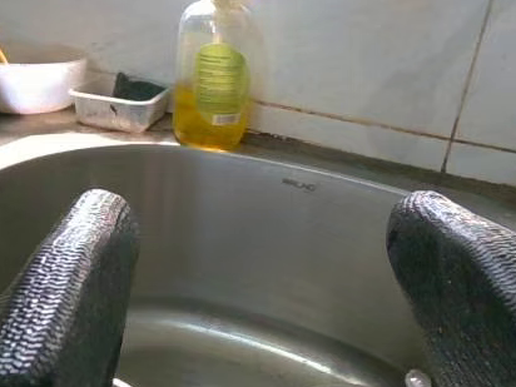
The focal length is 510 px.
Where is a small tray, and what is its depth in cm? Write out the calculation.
Position in the image: (104, 110)
Opposite edges: (71, 94), (164, 113)
Span in pixels = √((164 - 71)² + (113 - 94)²) = 95 px
Physical span ≈ 9.0 cm
Distance from the camera = focal length · physical span / span in pixels = 510 · 9.0 / 95 = 48.3 cm
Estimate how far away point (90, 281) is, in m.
0.070
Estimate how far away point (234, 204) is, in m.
0.472
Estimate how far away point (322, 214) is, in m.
0.450
